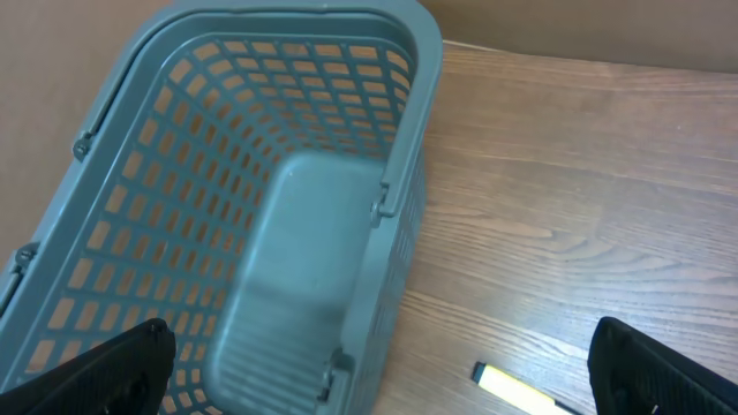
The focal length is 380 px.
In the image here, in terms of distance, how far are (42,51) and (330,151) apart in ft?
1.081

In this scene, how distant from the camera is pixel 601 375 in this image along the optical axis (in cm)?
8.6

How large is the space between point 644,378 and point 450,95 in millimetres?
532

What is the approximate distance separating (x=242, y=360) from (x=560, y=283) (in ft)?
1.366

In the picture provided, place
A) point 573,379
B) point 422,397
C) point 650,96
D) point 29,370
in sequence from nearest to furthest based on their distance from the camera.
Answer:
1. point 29,370
2. point 573,379
3. point 422,397
4. point 650,96

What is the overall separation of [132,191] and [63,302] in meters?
0.110

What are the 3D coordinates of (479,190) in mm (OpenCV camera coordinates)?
(144, -24, 502)

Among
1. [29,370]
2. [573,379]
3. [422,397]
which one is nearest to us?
[29,370]

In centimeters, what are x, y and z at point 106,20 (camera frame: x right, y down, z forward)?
(-29.9, -21.3, 41.9)

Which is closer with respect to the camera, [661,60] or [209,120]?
[209,120]

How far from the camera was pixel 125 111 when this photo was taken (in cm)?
33.5

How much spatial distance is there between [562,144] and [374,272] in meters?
0.388

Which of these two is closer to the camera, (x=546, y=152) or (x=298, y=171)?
(x=546, y=152)

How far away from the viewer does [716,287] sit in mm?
396

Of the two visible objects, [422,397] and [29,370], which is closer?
[29,370]

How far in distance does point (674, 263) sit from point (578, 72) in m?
0.276

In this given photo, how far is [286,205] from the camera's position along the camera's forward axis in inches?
21.88

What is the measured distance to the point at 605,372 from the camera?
8.4 cm

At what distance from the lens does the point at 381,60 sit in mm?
317

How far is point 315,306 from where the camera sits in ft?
1.625

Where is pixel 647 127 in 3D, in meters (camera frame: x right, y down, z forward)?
(0.349, -0.103, 0.468)

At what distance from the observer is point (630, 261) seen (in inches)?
16.79

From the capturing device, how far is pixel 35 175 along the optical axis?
38.8 cm
